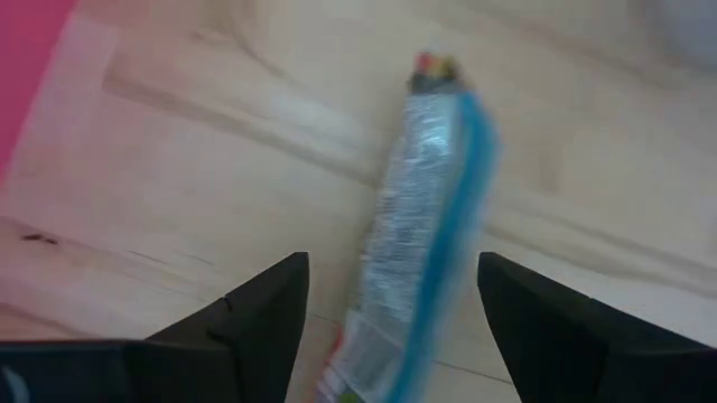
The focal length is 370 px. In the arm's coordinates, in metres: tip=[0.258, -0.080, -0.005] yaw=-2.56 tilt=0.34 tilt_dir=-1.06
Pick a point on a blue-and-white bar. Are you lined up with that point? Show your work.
Blue-and-white bar: pixel (420, 234)
Going straight down, the gripper lands at: (394, 265)
Error right in the image: about 0.007 m
Error up in the image: about 0.010 m
Image right, in the arm's axes = (cos(yaw), sin(yaw)) = (cos(-2.56), sin(-2.56)) = (-0.836, -0.549)
Image up, in the arm's axes = (-sin(yaw), cos(yaw)) = (0.549, -0.836)
Move = error right * image right + error up * image up = 0.007 * (-0.836, -0.549) + 0.010 * (0.549, -0.836) = (0.000, -0.012) m
Target = tip + move = (0.258, -0.080) + (0.000, -0.012) = (0.258, -0.092) m
Length of the move = sqrt(0.000^2 + (-0.012)^2) = 0.012 m
Lined up (within 0.02 m)? 0.012 < 0.02, so yes
